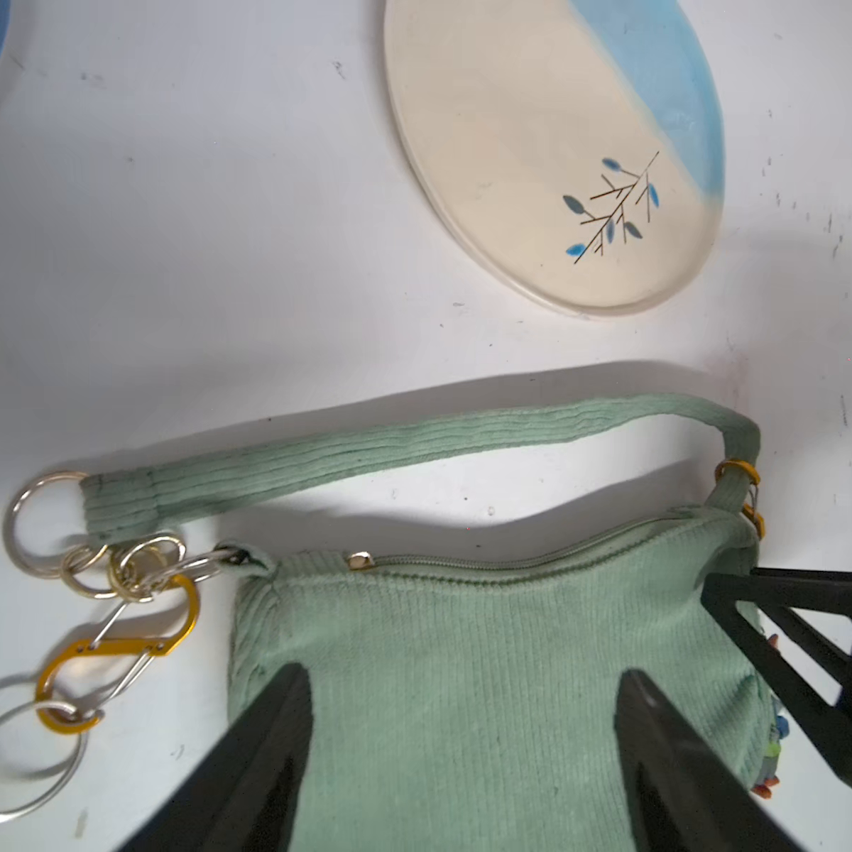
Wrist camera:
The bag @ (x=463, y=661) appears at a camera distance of 0.195 metres.
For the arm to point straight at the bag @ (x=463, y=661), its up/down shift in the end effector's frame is 0.083 metres down.
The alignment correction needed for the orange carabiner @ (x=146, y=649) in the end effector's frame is 0.108 metres to the left and 0.050 metres down.
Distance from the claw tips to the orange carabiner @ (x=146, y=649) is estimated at 0.128 metres.
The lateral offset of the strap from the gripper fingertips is 0.112 metres to the left.
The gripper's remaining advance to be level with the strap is 0.069 metres.
